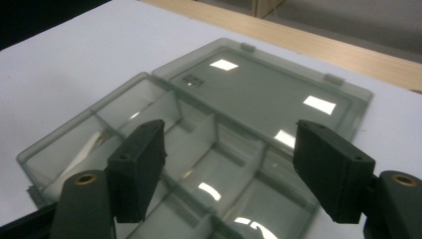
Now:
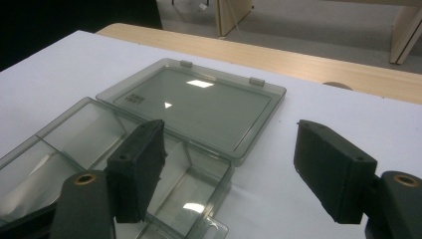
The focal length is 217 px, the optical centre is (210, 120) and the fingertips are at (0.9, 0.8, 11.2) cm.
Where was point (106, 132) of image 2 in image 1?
[164, 116]
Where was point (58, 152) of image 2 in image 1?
[112, 129]
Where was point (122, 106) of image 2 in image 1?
[179, 87]
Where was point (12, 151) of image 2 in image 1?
[66, 124]
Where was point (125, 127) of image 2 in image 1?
[182, 113]
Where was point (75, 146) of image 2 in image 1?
[129, 125]
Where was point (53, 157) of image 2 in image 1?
[107, 134]
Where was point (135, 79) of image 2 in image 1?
[191, 57]
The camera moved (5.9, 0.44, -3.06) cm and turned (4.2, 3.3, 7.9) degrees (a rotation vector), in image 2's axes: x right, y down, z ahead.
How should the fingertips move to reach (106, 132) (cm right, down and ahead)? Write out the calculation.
Same point in image 1: (164, 116)
Lens distortion: small
Corrected for the turn = (164, 116) rotated by (-4.2, -3.3, -7.9) degrees = (152, 139)
Disparity in x = 152 - 106 = 46 px
Pixels from centre = 152 - 210 = -58 px
Depth = (focal length × move right - pixels from centre × move ahead) / disparity = (217 × 5.9 - (-58) × (-3.06)) / 46 = (1280.3 - 177.48) / 46 = 1102.82 / 46 = 24.0 cm
Right of the camera = (x - centre x) × depth / focal length = (106 - 210) × 24.0 / 217 = -11.5 cm
Down from the camera = (y - centre y) × depth / focal length = (132 - 120) × 24.0 / 217 = 1.3 cm
From the fingertips = (right, down, depth) - fingertips = (-11.5, 1.3, 24.0) - (0.9, 0.8, 11.2) = (-12.4, 0.5, 12.8) cm
If I closed now, would that point be between the fingertips? no
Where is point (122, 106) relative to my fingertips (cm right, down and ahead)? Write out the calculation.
Same point in image 1: (179, 87)
Lens distortion: small
Corrected for the turn = (179, 87) rotated by (-4.2, -3.3, -7.9) degrees = (163, 108)
Disparity in x = 163 - 122 = 41 px
Pixels from centre = 163 - 210 = -47 px
Depth = (focal length × move right - pixels from centre × move ahead) / disparity = (217 × 5.9 - (-47) × (-3.06)) / 41 = (1280.3 - 143.82) / 41 = 1136.48 / 41 = 27.7 cm
Right of the camera = (x - centre x) × depth / focal length = (122 - 210) × 27.7 / 217 = -11.2 cm
Down from the camera = (y - centre y) × depth / focal length = (106 - 120) × 27.7 / 217 = -1.8 cm
From the fingertips = (right, down, depth) - fingertips = (-11.2, -1.8, 27.7) - (0.9, 0.8, 11.2) = (-12.1, -2.6, 16.5) cm
If I closed now, would that point be between the fingertips? no
